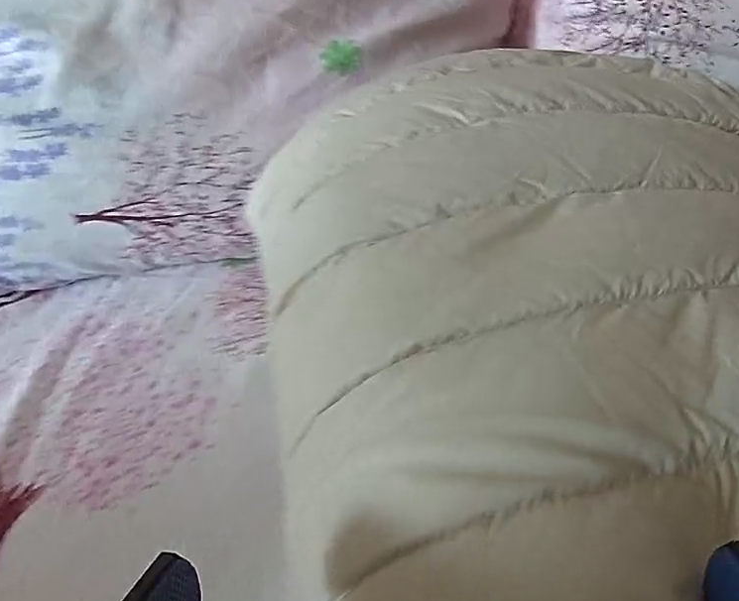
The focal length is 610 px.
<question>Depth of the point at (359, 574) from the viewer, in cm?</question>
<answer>Roughly 11.2 cm</answer>
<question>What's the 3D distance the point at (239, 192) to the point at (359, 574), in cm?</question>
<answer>Roughly 26.0 cm</answer>
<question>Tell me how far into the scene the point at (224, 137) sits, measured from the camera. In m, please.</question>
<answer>Roughly 0.326 m</answer>
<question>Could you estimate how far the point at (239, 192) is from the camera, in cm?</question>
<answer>Roughly 33.5 cm</answer>
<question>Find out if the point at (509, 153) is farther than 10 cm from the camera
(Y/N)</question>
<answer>Y</answer>
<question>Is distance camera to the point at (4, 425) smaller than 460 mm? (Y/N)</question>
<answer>Y</answer>
